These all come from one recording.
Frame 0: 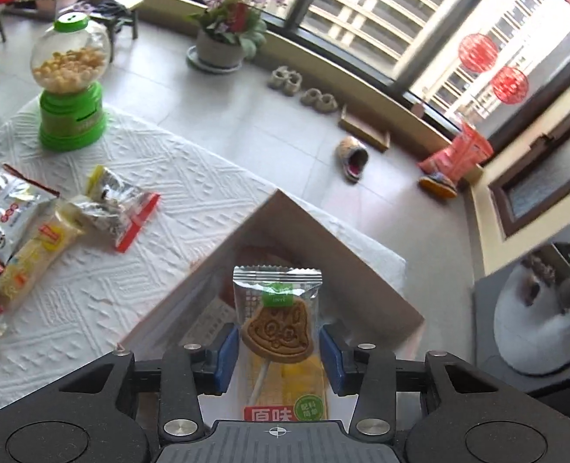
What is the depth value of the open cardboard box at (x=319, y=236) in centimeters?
30.6 centimeters
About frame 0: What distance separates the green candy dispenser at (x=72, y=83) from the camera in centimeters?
24.3 centimeters
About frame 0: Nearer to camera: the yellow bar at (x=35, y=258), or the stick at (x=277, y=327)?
The stick
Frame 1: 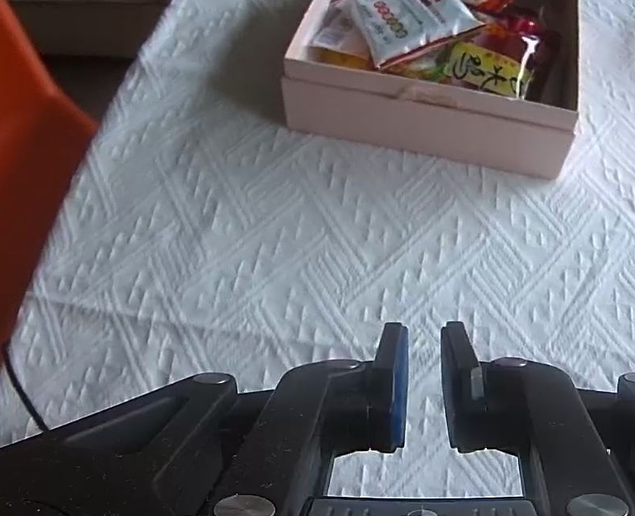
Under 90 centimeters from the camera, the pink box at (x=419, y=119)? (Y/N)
Y
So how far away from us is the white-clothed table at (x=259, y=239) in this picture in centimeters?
38.8 centimeters
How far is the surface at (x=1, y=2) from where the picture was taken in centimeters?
64.1 centimeters
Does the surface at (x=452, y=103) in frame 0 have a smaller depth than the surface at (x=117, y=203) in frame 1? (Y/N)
N
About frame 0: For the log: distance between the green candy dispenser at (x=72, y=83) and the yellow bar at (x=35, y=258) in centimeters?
16.9 centimeters
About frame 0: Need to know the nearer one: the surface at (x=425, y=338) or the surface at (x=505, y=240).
The surface at (x=425, y=338)
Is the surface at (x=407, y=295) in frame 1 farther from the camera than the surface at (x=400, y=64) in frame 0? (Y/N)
N
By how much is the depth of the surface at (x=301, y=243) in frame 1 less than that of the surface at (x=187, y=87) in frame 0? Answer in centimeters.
91.9 centimeters
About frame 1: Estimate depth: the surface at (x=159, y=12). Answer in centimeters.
98.8 centimeters
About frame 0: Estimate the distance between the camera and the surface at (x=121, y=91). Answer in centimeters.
115.2 centimeters
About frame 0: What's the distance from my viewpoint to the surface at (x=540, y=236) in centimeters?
108.8 centimeters
